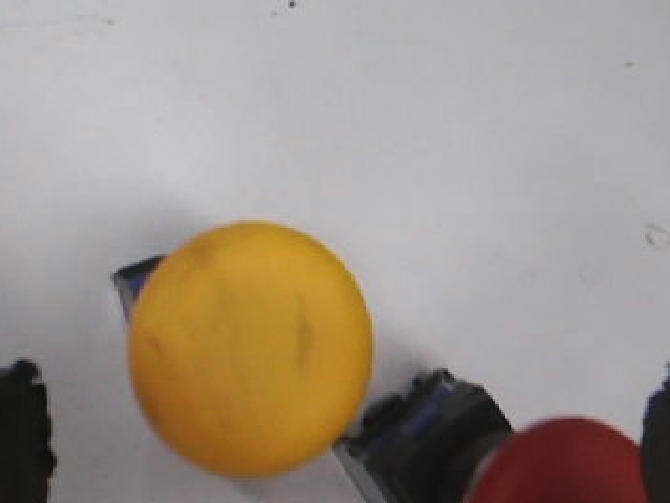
1. For this image, determine the depth of the spot at <348, 353>.
I'd say 14.9 centimetres.
2. Can you tell how far the spot at <397, 371> is from the camera?
I'd say 23.1 centimetres.
3. For this photo, is the spot at <122, 348> or the spot at <185, 289> closer to the camera?
The spot at <185, 289>, I think.
4. I'd like the distance from the camera to the spot at <401, 150>.
Depth: 23.5 centimetres.
